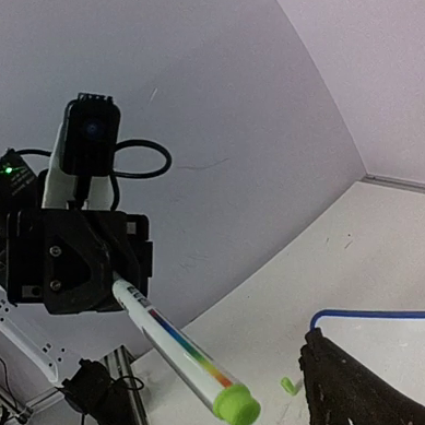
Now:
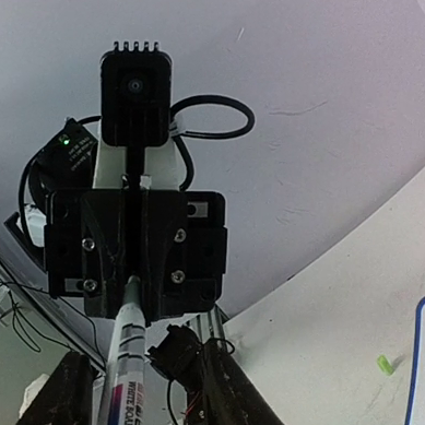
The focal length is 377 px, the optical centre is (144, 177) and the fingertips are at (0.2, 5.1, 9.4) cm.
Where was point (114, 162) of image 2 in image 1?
[63, 188]
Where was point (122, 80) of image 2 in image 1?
[84, 123]
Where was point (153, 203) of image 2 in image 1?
[107, 219]
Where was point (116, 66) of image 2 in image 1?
[80, 111]
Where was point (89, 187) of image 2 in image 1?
[40, 208]
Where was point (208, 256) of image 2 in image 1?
[140, 263]
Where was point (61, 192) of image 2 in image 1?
[27, 209]
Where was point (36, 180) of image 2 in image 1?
out of view
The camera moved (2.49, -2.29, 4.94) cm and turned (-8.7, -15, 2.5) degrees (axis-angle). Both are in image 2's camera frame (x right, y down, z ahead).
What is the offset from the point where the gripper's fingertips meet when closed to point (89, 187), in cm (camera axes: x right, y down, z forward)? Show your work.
In image 1: (40, 208)
Lens distortion: too large to triangulate
Depth by eye: about 27.0 cm
Right of the camera = (x - centre x) * depth / focal length = (89 - 144) * 27.0 / 377 = -3.9 cm
Down from the camera = (y - centre y) * depth / focal length = (187 - 177) * 27.0 / 377 = 0.7 cm
From the fingertips = (right, down, depth) - fingertips = (-3.9, 0.7, 27.0) - (0.2, 5.1, 9.4) = (-4.1, -4.4, 17.6) cm
Between the fingers? no
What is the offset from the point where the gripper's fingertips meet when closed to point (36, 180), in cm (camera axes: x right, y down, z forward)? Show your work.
In image 1: out of view, so can't triangulate
Depth by eye: about 27.5 cm
Right of the camera: about -8.1 cm
Down from the camera: about 0.2 cm
From the fingertips = (right, down, depth) - fingertips = (-8.1, 0.2, 27.5) - (0.2, 5.1, 9.4) = (-8.3, -4.9, 18.1) cm
Between the fingers? no
